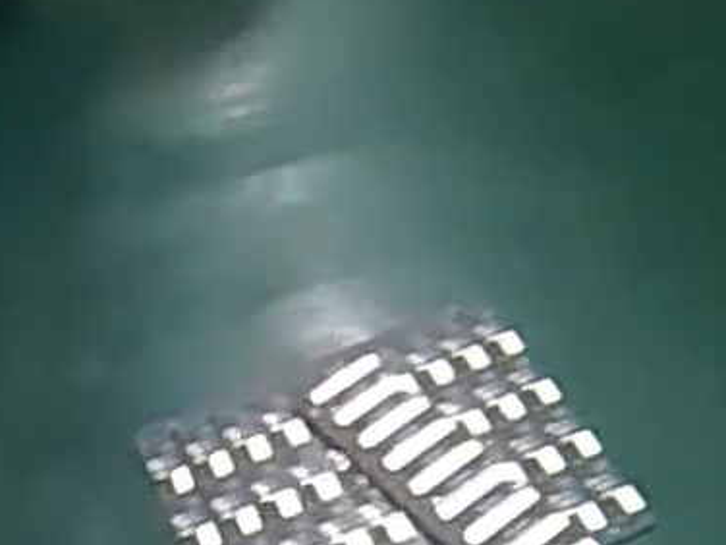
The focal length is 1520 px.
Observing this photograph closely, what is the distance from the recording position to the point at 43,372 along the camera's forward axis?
1.327ft

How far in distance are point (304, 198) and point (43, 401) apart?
0.123 m

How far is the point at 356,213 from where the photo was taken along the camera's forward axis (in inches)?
18.97

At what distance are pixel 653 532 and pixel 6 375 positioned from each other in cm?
17.4

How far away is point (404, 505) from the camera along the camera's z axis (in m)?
0.361

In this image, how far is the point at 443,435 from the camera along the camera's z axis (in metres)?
0.377

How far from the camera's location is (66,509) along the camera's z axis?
381 mm

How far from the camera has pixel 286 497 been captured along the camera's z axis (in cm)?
36.9

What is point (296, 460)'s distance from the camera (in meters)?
0.377

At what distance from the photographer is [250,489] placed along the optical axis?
373 millimetres

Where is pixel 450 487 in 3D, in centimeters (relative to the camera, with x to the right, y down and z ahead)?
(2.1, 5.1, 36.3)

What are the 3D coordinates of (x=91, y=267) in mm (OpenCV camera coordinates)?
(-78, -1, 440)

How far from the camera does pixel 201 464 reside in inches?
14.97

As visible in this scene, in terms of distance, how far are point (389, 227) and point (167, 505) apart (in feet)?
0.454

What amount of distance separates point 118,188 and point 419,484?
0.156m

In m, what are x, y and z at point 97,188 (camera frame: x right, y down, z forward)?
(-0.081, -0.026, 0.469)

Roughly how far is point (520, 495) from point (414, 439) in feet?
0.105

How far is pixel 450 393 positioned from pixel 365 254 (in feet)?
0.311
